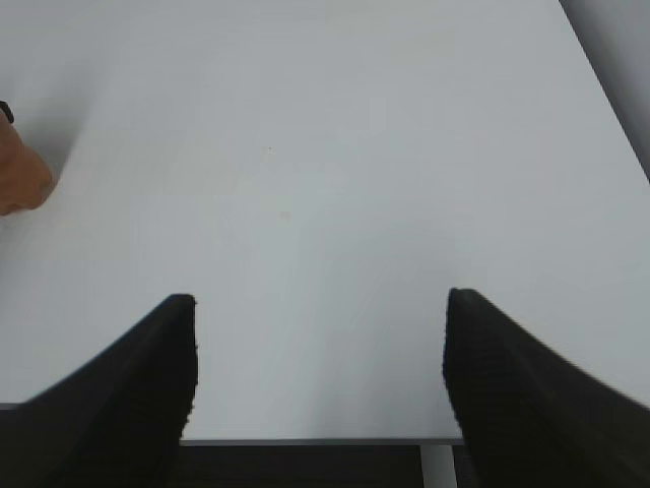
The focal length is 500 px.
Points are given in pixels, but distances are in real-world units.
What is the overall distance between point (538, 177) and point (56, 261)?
43.0cm

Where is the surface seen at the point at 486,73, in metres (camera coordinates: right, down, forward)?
(0.173, -0.165, 0.542)

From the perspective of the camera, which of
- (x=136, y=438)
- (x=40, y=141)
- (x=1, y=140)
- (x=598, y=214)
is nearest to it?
(x=136, y=438)

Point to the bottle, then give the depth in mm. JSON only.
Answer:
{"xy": [19, 182], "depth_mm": 398}

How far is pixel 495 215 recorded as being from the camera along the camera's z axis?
16.97 inches

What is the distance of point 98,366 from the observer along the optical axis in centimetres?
8.7

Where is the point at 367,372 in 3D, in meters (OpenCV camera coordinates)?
(0.029, 0.104, 0.357)

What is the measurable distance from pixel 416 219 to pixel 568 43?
30.7 cm

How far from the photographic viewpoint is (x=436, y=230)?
425 mm

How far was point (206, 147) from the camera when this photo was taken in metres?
0.505

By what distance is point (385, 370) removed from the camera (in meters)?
0.356

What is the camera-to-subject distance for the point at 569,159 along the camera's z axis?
462mm

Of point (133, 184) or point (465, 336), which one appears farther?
point (133, 184)

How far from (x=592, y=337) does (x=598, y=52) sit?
1.157ft

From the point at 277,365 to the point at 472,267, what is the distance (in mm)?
172

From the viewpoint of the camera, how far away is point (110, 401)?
0.250 feet

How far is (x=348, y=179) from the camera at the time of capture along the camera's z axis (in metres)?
0.468

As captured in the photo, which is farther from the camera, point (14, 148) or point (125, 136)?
point (125, 136)
